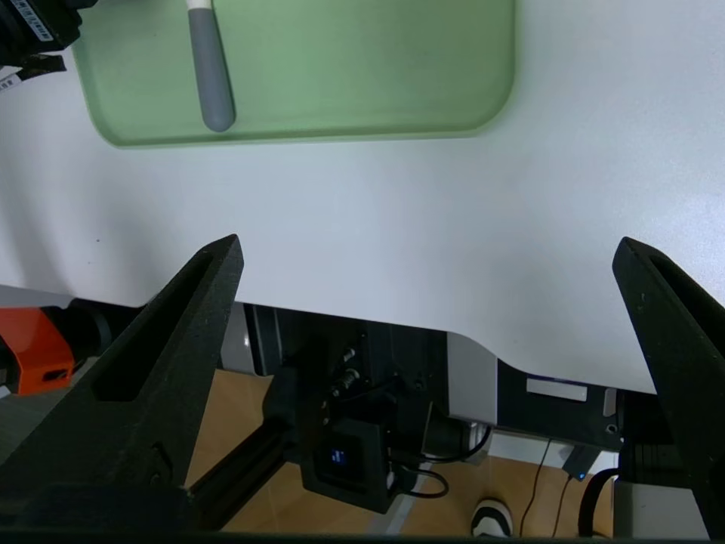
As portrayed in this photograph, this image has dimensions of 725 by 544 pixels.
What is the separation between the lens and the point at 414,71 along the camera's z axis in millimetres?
312

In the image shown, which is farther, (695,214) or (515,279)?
(515,279)

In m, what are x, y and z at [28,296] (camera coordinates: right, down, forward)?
(-0.504, 0.037, 0.757)

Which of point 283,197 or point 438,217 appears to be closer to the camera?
point 438,217

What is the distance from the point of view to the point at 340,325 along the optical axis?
516mm

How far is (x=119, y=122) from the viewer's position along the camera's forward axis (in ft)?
1.496

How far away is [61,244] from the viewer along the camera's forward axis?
57.1 centimetres

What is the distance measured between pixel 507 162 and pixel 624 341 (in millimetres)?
136

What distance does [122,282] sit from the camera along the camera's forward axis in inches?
21.21

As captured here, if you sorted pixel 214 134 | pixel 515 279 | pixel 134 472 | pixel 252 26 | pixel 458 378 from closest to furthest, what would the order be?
pixel 134 472
pixel 515 279
pixel 252 26
pixel 214 134
pixel 458 378

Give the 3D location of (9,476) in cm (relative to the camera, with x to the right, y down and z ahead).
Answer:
(-4.4, 2.6, 6.3)

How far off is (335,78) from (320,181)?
75 mm

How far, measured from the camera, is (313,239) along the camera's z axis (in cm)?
39.6

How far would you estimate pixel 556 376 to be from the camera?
1.096 ft

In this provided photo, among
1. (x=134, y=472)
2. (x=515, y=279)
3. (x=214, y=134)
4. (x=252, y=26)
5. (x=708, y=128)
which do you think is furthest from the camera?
(x=214, y=134)

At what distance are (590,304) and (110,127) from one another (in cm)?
43.9

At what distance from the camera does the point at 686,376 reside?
8.6 centimetres

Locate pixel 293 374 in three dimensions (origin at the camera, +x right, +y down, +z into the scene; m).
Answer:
(-0.066, 0.098, 0.474)

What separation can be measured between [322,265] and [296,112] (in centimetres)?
11.9

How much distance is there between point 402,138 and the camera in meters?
0.330

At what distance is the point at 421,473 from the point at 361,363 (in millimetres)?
155

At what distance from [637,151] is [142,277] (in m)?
0.464

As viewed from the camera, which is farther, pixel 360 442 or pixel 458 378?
pixel 360 442
